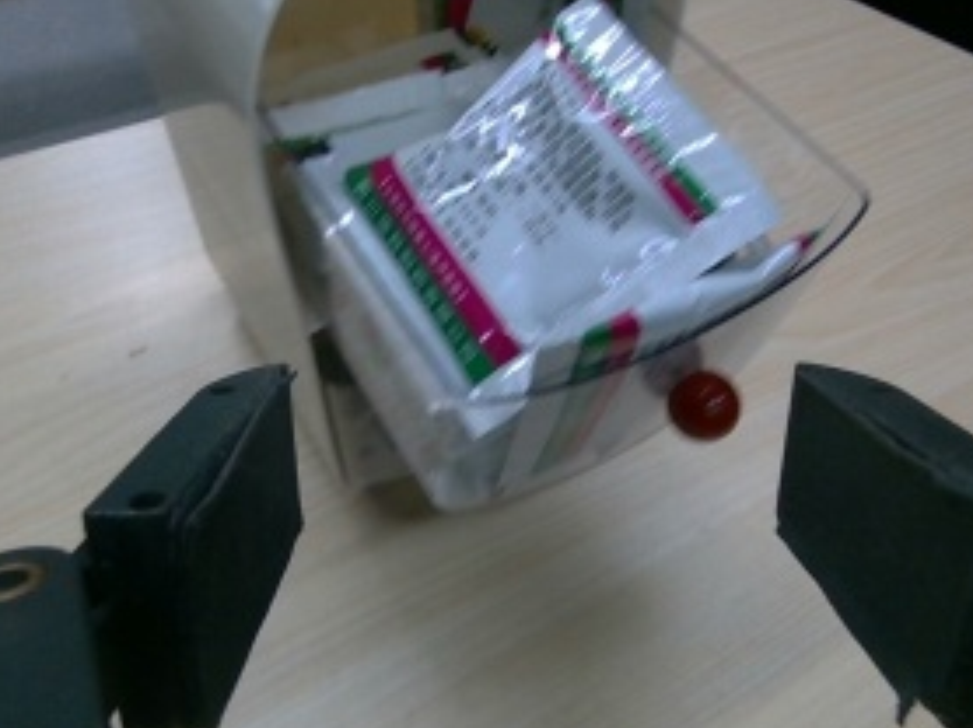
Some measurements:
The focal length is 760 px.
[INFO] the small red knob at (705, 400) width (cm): 1.6
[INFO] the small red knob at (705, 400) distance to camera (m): 0.176
